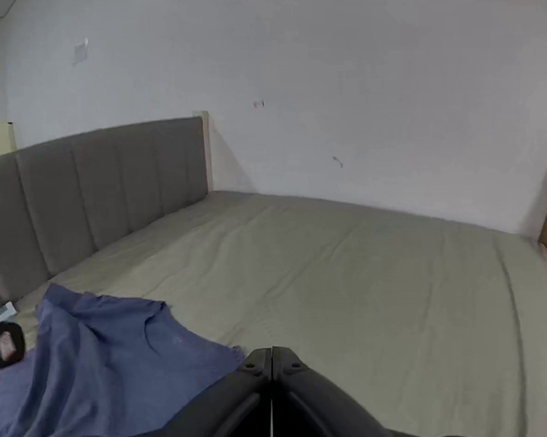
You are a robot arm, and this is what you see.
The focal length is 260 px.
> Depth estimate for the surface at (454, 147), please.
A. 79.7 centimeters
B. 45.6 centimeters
A.
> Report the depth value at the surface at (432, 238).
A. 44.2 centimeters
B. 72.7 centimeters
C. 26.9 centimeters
B.
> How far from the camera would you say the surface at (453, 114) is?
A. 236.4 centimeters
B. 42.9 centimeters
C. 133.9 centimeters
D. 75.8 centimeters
D.
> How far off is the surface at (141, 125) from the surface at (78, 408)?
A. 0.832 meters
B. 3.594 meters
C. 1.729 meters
A.
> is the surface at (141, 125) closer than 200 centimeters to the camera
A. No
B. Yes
B.
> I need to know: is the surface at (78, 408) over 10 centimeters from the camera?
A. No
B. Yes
B.
